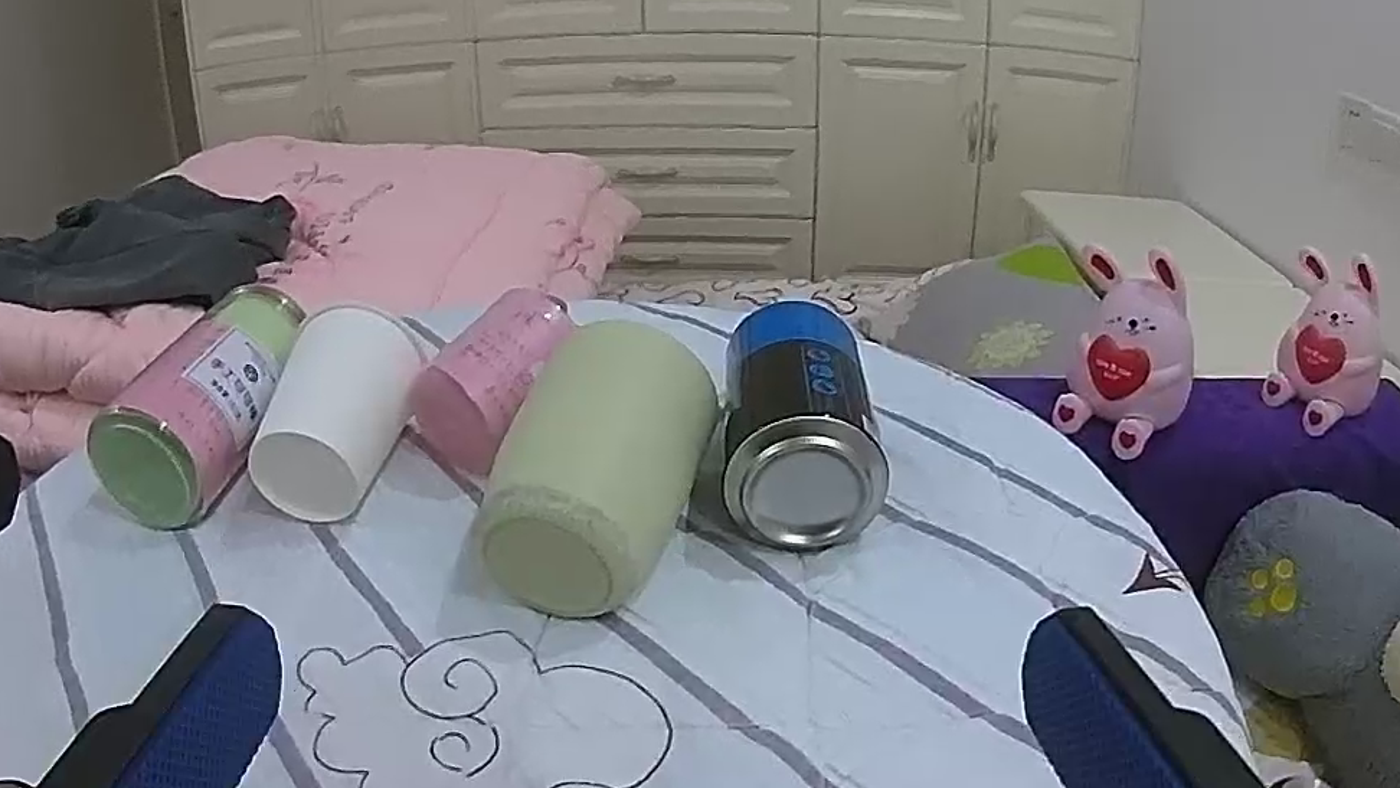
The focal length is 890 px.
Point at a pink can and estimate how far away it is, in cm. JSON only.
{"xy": [476, 386], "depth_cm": 38.5}
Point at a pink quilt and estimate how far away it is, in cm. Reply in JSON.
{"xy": [395, 225], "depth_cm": 125.1}
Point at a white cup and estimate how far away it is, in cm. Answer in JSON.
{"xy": [340, 406], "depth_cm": 36.6}
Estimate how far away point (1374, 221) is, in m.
1.016
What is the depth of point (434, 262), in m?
1.158
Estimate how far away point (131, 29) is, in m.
3.059
